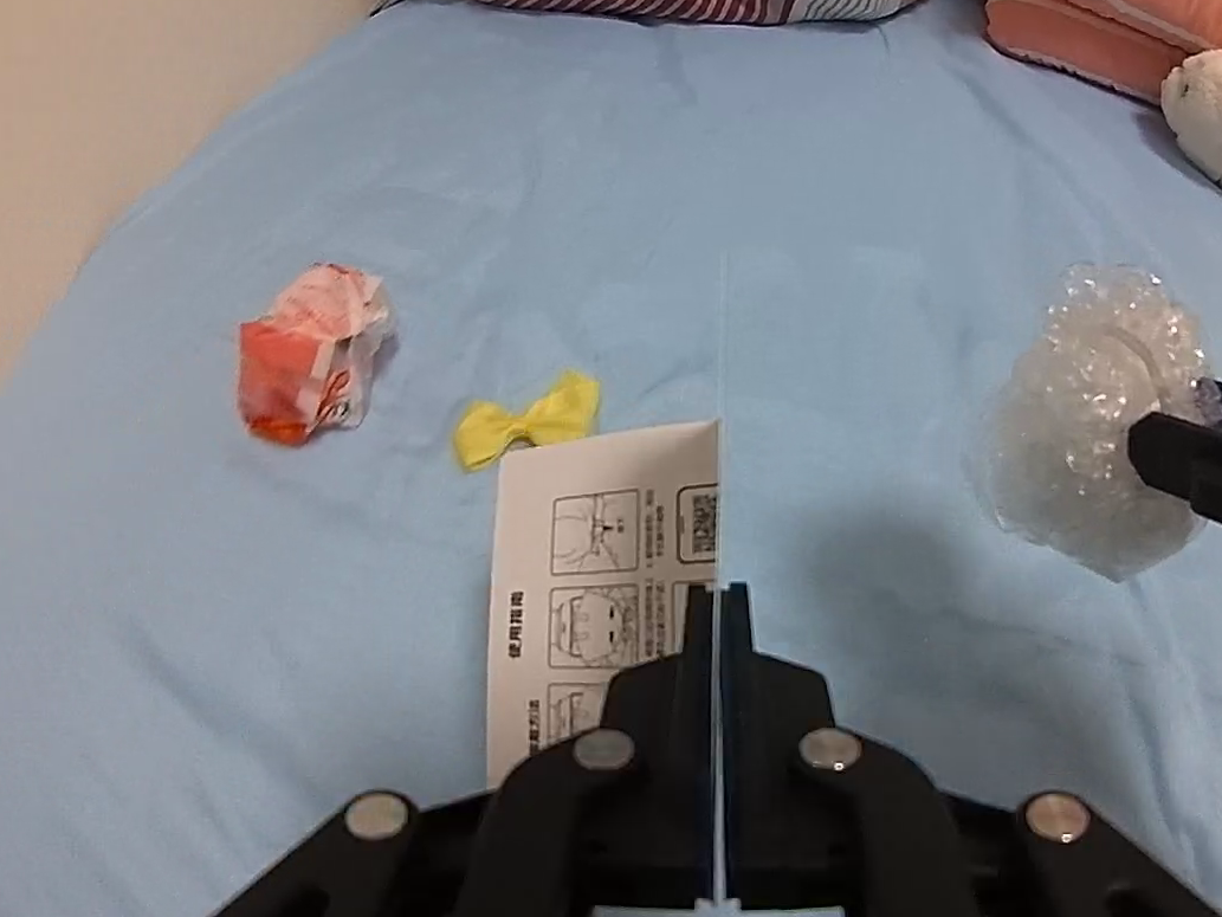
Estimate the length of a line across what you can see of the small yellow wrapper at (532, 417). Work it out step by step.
True size ≈ 7.1 cm
Opposite edges: (452, 445), (600, 395)
Size in the image = sqrt((600 - 452)^2 + (445 - 395)^2) = 156 px
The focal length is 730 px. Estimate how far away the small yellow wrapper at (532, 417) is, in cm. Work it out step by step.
Distance from the camera = focal length * true size / size in the image = 730 * 7.1 / 156 = 33.2 cm
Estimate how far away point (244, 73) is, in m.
0.501
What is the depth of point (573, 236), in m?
0.392
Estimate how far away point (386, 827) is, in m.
0.062
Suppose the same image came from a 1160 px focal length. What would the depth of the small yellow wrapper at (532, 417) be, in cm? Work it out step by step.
Distance from the camera = focal length * true size / size in the image = 1160 * 7.1 / 156 = 52.8 cm
